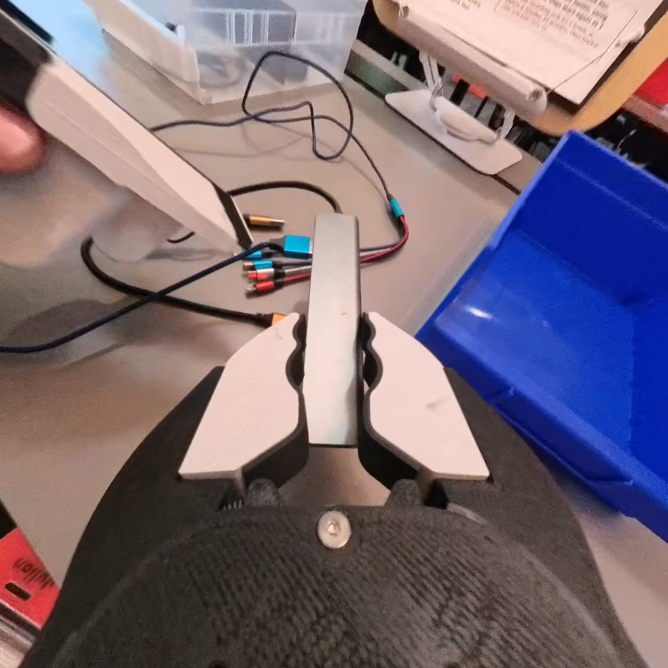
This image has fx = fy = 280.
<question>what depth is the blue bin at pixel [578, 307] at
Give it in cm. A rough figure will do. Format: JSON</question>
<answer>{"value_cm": 31}</answer>
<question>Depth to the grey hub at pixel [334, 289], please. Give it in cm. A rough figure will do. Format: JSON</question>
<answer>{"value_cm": 15}</answer>
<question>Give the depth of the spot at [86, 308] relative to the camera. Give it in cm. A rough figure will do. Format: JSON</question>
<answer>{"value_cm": 17}</answer>
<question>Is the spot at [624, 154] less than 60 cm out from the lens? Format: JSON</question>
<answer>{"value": false}</answer>
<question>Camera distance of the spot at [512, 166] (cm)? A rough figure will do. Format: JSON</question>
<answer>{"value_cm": 46}</answer>
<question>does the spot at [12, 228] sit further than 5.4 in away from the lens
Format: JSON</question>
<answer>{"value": false}</answer>
